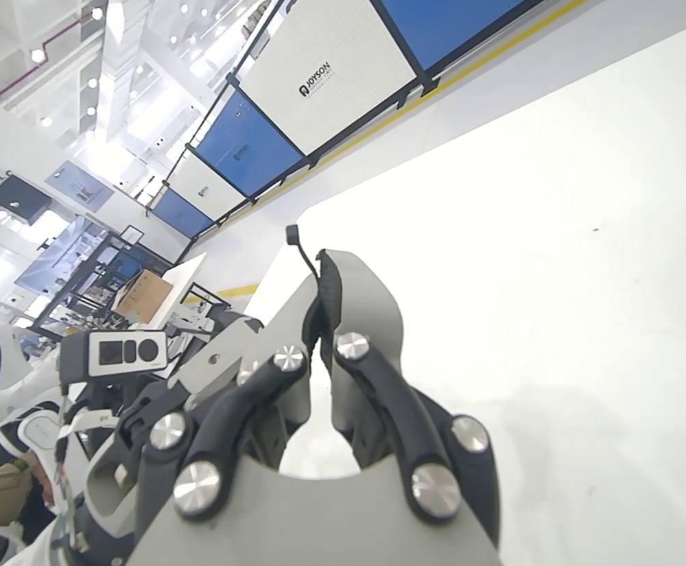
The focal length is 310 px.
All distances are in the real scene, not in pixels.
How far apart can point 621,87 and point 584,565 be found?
38.9cm

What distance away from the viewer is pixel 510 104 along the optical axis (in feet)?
4.891

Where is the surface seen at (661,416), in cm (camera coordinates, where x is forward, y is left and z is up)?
(16.5, -17.0, -7.0)

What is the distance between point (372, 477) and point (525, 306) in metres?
0.231

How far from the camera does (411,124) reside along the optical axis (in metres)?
2.092

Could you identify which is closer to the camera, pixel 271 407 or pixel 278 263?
pixel 271 407

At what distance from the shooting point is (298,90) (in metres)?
2.403

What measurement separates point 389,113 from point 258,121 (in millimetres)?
1233

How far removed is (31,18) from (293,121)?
10.874 feet

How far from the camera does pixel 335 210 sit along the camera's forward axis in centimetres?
60.0

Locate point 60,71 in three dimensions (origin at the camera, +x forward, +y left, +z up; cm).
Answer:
(376.3, 356.8, 268.5)

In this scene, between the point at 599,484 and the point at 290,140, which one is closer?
the point at 599,484

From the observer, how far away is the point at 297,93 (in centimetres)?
243.3

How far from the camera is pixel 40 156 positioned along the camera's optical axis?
350.4 cm

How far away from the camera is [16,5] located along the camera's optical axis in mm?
2982

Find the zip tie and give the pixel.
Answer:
(303,252)

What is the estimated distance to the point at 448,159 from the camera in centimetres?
42.6

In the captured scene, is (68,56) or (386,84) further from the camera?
(68,56)
